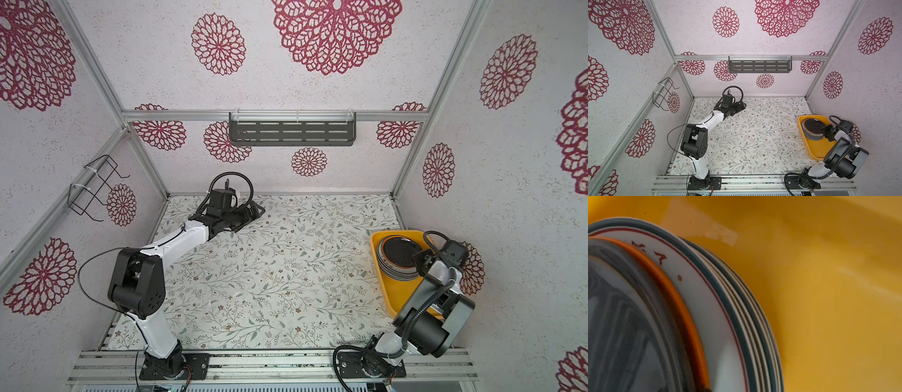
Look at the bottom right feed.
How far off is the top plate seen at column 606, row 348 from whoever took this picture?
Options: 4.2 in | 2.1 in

4.2 in

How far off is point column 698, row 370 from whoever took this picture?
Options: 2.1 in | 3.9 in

3.9 in

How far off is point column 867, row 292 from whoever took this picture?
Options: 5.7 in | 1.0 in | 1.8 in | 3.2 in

5.7 in

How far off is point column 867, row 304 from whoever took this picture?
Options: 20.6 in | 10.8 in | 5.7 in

5.7 in

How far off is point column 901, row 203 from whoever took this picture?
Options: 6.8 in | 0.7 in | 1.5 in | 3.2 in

3.2 in

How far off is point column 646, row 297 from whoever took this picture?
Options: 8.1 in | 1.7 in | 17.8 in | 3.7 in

3.7 in

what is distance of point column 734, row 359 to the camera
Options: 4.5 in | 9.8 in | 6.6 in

4.5 in

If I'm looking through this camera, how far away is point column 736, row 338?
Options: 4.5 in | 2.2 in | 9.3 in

4.5 in

